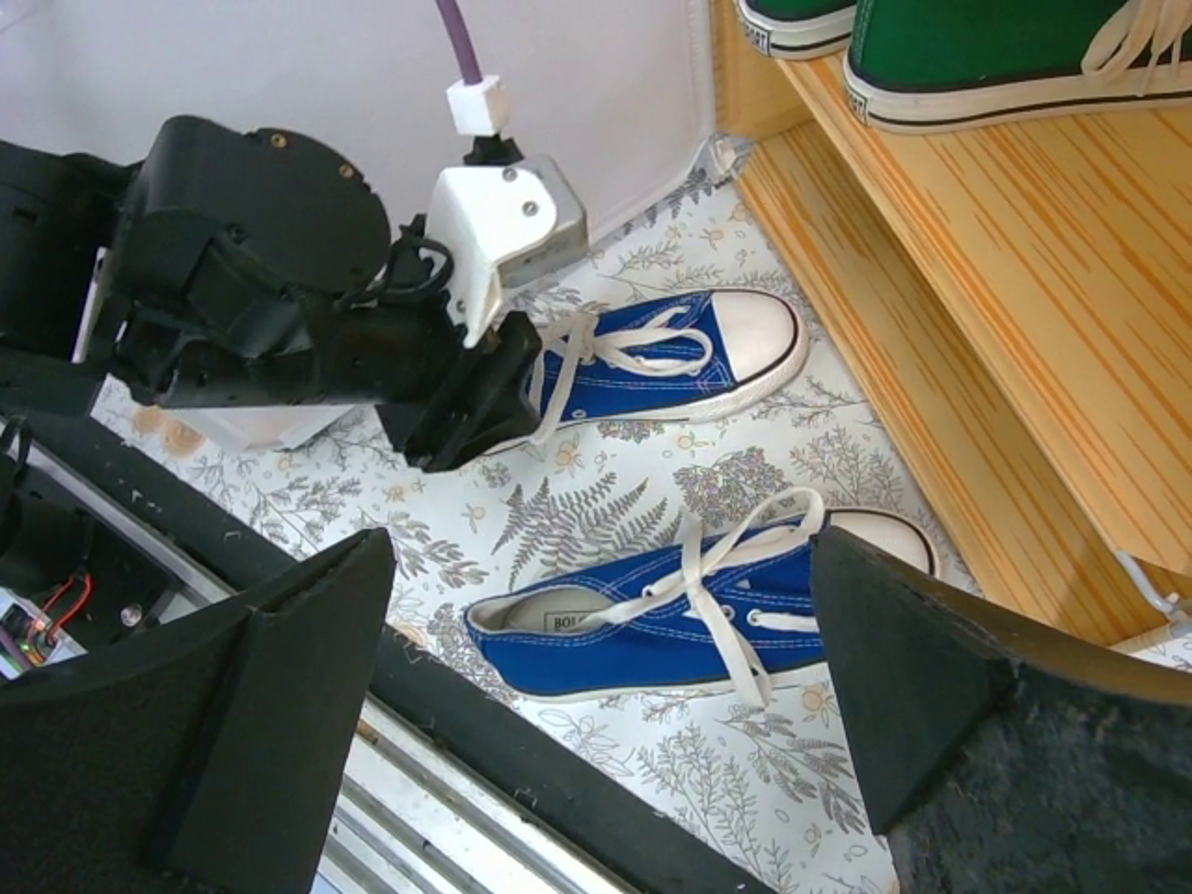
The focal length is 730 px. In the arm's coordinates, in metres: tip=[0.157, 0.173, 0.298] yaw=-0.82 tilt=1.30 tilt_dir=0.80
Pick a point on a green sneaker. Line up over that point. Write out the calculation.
Green sneaker: pixel (934, 64)
Spot straight below the gripper: (707, 695)
Offset right in the image ≈ 0.129 m
Offset up in the image ≈ 0.246 m
Image right, in the arm's axes = (cos(yaw), sin(yaw)) = (cos(-0.82), sin(-0.82)) = (0.682, -0.731)
Image up, in the arm's axes = (-sin(yaw), cos(yaw)) = (0.731, 0.682)
Move = offset right × image right + offset up × image up = 0.129 × (0.682, -0.731) + 0.246 × (0.731, 0.682) = (0.268, 0.073) m
New position = tip + move = (0.157, 0.173) + (0.268, 0.073) = (0.425, 0.246) m
Length of the move = √(0.268² + 0.073²) = 0.278 m
Lined up already (within 0.02 m)? 0.278 ≥ 0.02, so no
